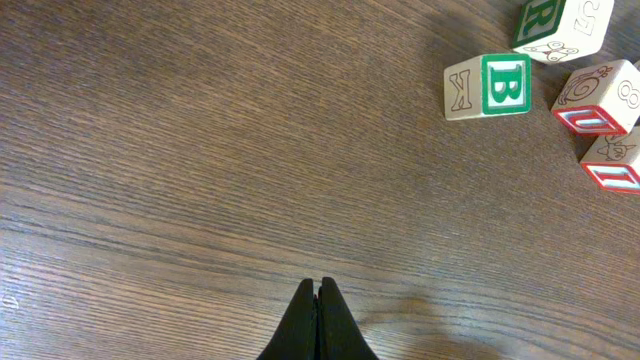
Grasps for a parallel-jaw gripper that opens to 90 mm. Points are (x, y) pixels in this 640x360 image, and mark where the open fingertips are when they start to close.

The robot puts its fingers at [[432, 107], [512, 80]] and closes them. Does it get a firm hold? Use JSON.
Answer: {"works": true}

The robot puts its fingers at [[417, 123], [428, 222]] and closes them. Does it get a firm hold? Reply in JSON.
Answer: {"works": false, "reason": "misses"}

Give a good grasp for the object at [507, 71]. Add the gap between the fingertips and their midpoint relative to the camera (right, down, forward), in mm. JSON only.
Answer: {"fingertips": [[467, 141], [480, 43]], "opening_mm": 56, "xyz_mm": [88, -51, 185]}

